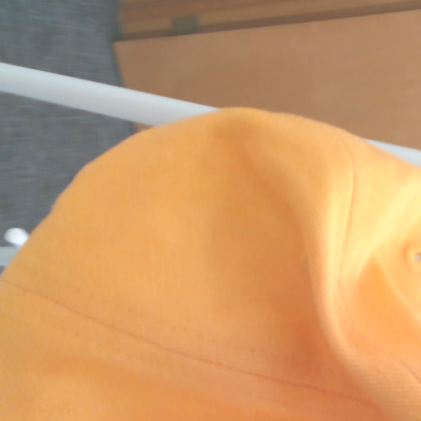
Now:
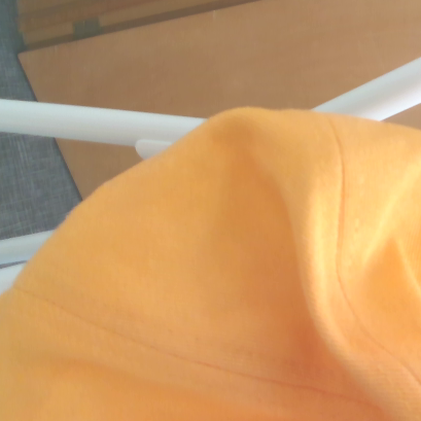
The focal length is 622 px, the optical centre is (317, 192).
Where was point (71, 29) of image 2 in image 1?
[169, 24]
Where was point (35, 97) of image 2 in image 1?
[121, 85]
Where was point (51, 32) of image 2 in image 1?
[149, 25]
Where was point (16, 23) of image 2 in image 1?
[116, 12]
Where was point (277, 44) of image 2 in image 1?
[372, 61]
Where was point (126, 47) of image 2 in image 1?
[221, 48]
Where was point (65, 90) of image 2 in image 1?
[155, 82]
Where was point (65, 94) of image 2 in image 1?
[154, 86]
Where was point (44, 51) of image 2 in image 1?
[140, 43]
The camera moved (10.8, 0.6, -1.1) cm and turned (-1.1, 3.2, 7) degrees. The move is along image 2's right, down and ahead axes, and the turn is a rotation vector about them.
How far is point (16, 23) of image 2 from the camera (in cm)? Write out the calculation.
Same point in image 1: (116, 12)
Lens distortion: too large to triangulate
Depth ≈ 179.5 cm
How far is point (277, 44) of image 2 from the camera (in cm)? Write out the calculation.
Same point in image 1: (372, 61)
Lens distortion: small
Without the rotation = (372, 61) rotated by (1.1, -3.2, -7) degrees = (320, 45)
Parallax in x = 320 − 277 = 43 px
Pixels from centre = 320 − 317 = 3 px
Depth = (focal length × move right − pixels from centre × move ahead) ÷ parallax = (622 × 10.8 − 3 × (-1.1)) ÷ 43 = (6717.6 − (-3.3)) ÷ 43 = 6720.9 ÷ 43 = 156.3 cm
